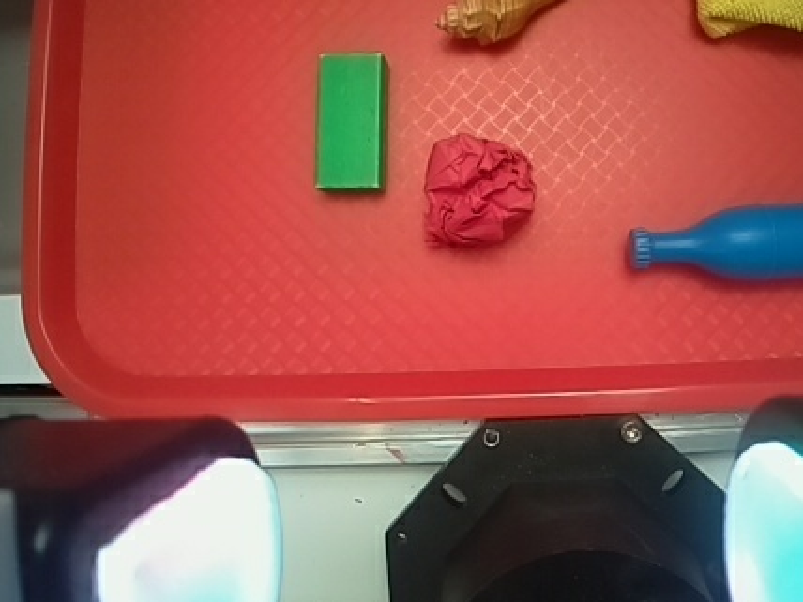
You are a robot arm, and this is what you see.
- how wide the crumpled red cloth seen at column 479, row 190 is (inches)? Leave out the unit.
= 1.9
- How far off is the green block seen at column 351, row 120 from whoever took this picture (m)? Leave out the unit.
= 0.284
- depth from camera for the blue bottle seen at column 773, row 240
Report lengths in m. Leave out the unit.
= 0.262
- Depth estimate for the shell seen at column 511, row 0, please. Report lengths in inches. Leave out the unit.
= 11.1
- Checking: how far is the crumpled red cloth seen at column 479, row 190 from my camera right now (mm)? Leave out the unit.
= 273
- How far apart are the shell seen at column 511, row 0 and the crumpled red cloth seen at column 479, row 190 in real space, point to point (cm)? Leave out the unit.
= 8.9
